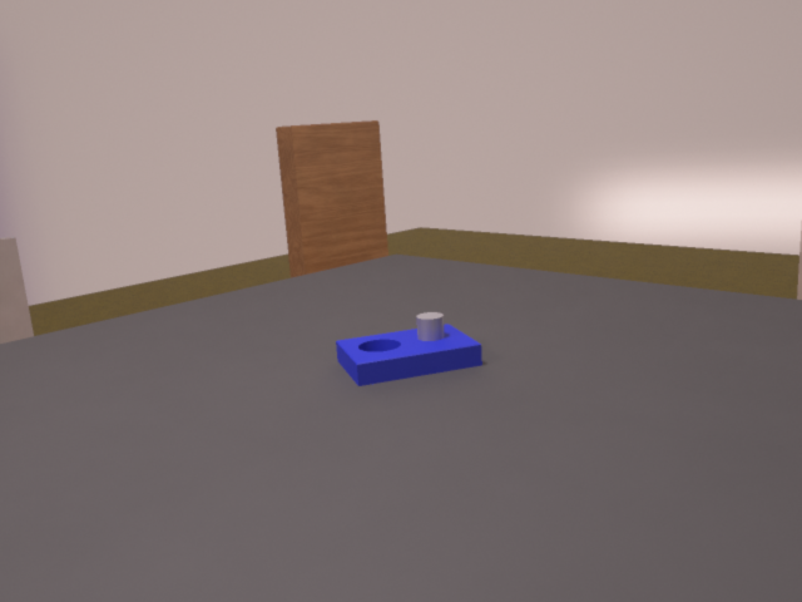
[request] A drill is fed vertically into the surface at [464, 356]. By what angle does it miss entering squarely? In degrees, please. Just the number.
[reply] 90
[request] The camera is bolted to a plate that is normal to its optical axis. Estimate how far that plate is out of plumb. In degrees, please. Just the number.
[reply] 13
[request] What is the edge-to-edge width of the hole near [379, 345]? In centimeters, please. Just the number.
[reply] 2.1
